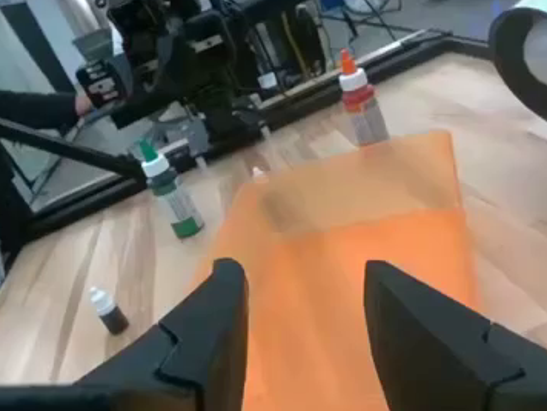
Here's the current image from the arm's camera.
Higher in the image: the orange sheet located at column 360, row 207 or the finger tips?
the orange sheet located at column 360, row 207
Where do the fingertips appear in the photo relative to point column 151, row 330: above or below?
above
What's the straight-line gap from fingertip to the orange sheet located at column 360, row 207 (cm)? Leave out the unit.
35.7
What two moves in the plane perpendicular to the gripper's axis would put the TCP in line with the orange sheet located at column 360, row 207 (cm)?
8.1 right / 11.5 down
